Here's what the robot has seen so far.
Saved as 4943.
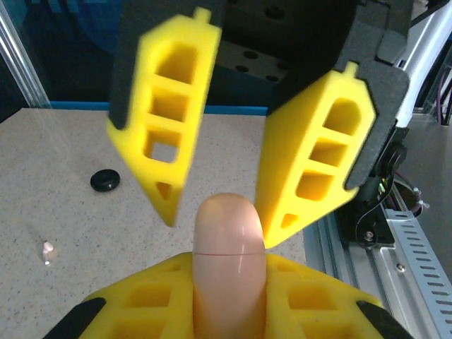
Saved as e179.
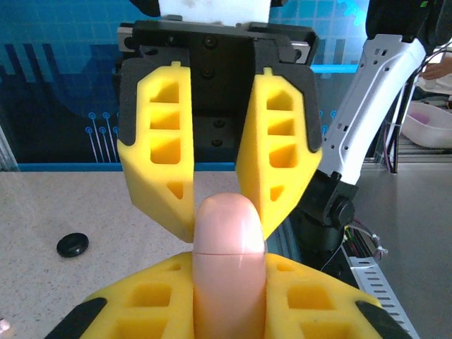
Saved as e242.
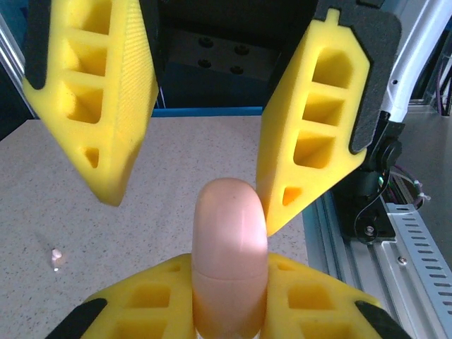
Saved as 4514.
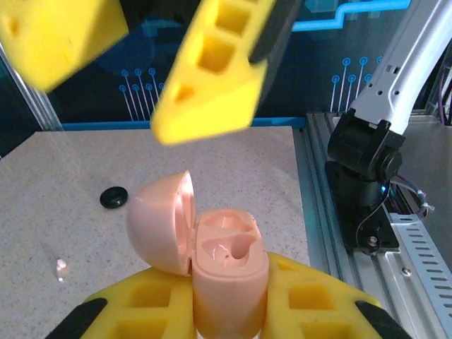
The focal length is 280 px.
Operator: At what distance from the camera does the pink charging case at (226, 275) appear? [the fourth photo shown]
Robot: 62 millimeters.
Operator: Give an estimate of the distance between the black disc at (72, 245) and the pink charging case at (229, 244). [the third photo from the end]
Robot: 477 millimeters.
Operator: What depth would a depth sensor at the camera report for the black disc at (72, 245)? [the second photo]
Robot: 453 millimeters.
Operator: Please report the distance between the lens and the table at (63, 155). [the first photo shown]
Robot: 558 millimeters.
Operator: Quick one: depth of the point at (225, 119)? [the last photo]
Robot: 91 millimeters.
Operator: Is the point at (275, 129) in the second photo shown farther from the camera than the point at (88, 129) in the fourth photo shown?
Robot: No.
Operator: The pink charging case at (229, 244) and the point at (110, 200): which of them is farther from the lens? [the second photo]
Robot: The point at (110, 200).
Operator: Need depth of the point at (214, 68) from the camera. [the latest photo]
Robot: 90 millimeters.
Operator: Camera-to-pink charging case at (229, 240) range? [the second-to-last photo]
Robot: 63 millimeters.
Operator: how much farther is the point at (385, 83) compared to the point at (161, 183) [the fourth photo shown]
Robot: 257 millimeters.
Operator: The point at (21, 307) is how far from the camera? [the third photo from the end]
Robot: 380 millimeters.
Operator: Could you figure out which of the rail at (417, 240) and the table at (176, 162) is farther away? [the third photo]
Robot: The table.
